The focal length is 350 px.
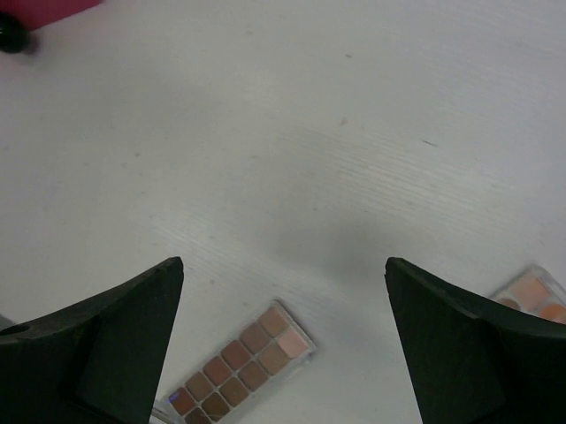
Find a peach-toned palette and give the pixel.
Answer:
(531, 296)

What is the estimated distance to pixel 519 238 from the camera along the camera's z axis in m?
0.233

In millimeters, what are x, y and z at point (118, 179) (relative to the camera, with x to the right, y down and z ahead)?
(-142, -29, 291)

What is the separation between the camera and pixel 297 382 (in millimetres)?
265

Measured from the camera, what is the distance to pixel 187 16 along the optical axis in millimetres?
276

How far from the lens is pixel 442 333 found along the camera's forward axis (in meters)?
0.096

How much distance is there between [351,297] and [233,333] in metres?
0.097

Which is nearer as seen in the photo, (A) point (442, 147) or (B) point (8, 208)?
(A) point (442, 147)

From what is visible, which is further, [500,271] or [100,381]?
[500,271]

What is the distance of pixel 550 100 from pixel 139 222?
315 millimetres

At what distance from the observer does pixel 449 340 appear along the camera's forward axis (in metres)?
0.092

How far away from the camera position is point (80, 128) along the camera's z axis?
11.69 inches

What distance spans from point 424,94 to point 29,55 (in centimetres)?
33.6

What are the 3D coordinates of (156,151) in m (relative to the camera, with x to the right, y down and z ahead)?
(-0.107, -0.051, 0.284)

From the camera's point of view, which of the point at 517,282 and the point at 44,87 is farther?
the point at 44,87

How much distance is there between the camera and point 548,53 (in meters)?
0.229

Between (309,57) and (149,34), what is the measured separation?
5.33 inches

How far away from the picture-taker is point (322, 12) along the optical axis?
25.6 cm
